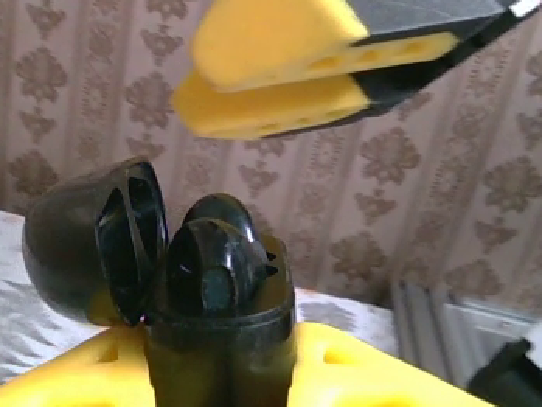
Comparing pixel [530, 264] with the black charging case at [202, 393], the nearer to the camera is the black charging case at [202, 393].
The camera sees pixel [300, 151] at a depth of 71.0 centimetres.
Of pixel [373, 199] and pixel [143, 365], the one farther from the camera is pixel [373, 199].
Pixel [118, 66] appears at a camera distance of 68.1 centimetres.
